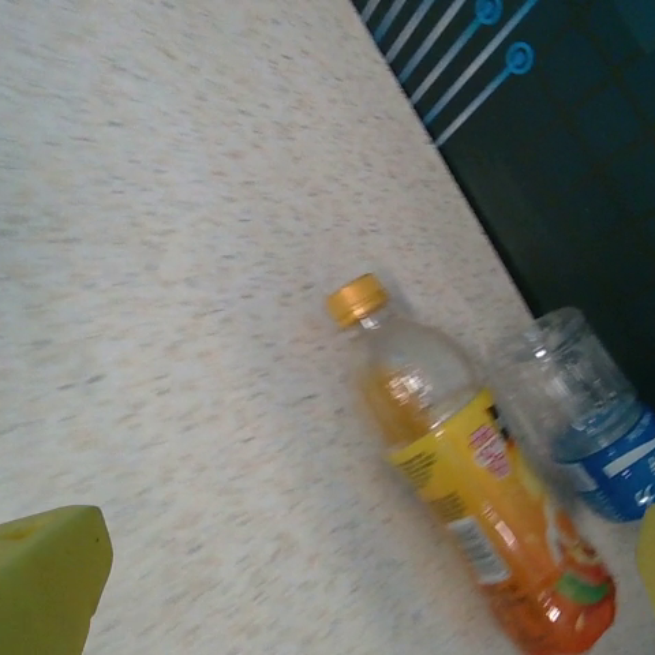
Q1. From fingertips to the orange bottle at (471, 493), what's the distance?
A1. About 0.164 m

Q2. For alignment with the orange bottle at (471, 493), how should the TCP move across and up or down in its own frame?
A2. 0.048 m right, then 0.102 m down

